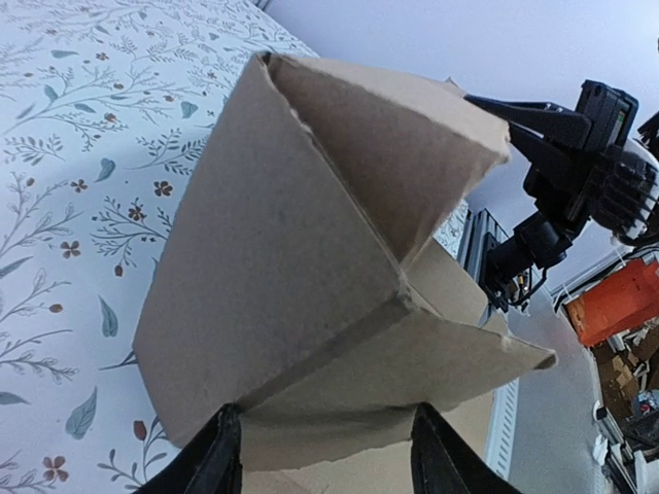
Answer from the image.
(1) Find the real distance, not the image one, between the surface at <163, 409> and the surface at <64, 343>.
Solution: About 2.8 inches
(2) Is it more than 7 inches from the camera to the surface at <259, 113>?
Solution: No
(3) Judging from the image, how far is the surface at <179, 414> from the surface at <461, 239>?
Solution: About 21.0 inches
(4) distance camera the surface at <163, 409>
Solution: About 6.0 inches
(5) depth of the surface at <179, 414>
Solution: About 5.3 inches
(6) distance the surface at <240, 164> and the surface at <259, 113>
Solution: About 0.5 inches
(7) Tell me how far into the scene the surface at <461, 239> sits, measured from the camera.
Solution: About 22.5 inches
